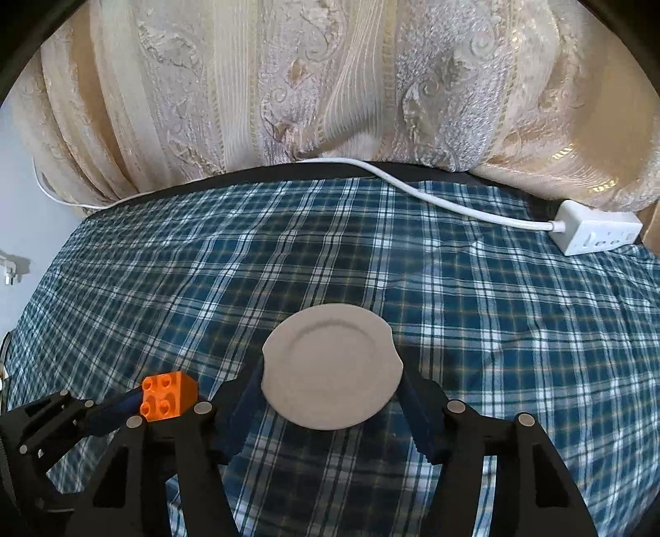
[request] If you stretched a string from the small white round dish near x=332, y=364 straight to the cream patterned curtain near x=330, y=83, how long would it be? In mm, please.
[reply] Estimated: 246 millimetres.
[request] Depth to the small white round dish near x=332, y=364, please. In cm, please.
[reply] I'd say 10.9 centimetres.
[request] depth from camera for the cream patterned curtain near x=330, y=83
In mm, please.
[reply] Depth: 187 millimetres.
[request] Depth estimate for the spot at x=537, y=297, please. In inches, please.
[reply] Looks like 5.5 inches.
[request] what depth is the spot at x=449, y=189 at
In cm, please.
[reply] Roughly 22.3 centimetres.
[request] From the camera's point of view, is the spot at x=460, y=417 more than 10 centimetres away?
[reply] no
